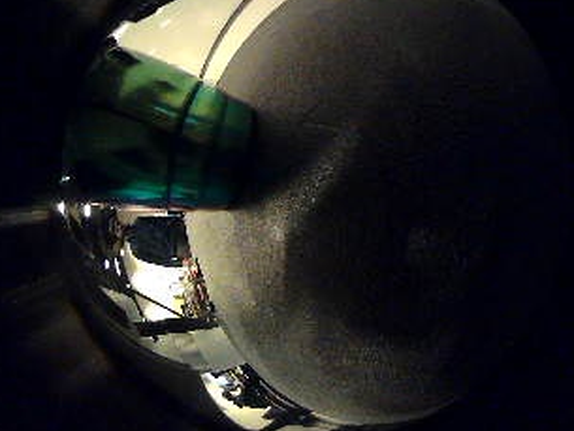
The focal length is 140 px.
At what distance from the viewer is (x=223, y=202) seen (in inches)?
2.77

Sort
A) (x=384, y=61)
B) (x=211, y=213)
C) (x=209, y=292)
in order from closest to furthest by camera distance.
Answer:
1. (x=384, y=61)
2. (x=211, y=213)
3. (x=209, y=292)

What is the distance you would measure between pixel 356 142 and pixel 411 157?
0.042ft

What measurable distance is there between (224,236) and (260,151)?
5.8 centimetres

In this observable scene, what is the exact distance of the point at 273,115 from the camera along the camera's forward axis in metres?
0.05

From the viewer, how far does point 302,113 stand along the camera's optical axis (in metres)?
0.04

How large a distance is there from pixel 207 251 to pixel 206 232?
0.02m

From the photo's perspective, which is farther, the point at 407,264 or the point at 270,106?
the point at 270,106

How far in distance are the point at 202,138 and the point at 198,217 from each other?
169 mm

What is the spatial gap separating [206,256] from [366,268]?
0.526 ft

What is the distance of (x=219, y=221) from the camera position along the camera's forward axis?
3.95 inches

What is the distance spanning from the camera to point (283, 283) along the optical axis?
47 millimetres

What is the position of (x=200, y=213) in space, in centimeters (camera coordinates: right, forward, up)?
(-11.3, 17.6, -0.2)

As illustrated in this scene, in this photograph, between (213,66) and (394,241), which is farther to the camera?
(213,66)

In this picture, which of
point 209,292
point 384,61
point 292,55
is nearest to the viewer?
point 384,61

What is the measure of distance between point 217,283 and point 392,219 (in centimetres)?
13.4

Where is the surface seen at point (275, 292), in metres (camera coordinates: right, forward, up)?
(-0.005, 0.050, -0.028)

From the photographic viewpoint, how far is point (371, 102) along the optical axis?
23 mm

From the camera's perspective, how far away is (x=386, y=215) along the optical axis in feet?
0.08

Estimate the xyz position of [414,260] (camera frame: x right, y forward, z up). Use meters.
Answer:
(0.022, 0.019, -0.010)

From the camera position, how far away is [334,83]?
0.03 meters

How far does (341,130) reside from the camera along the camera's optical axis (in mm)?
30

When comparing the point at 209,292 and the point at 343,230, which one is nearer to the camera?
the point at 343,230
